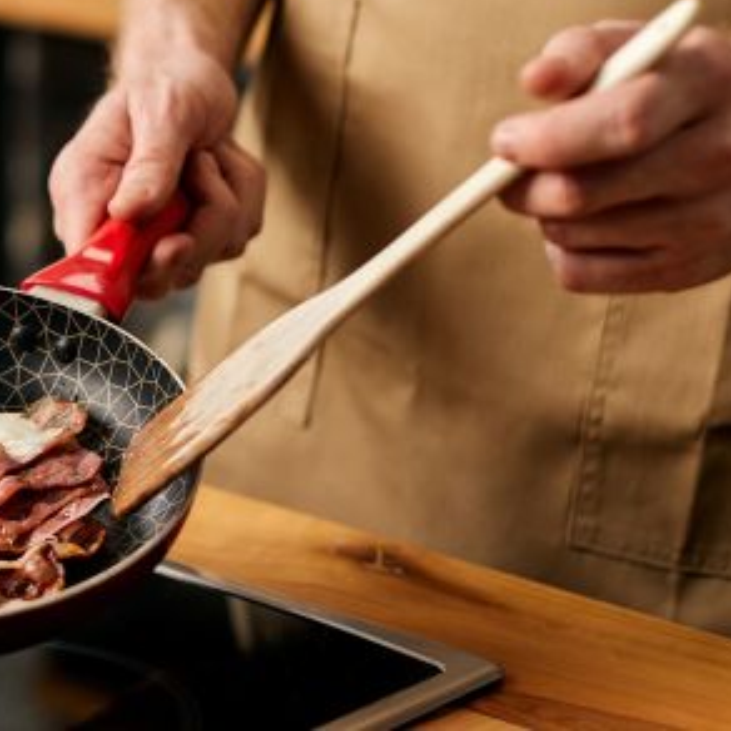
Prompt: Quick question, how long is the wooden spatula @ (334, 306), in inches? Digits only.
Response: 10.1

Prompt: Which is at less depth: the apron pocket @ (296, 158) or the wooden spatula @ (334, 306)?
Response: wooden spatula

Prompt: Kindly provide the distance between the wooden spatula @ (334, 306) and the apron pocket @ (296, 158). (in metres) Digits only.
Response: 0.324

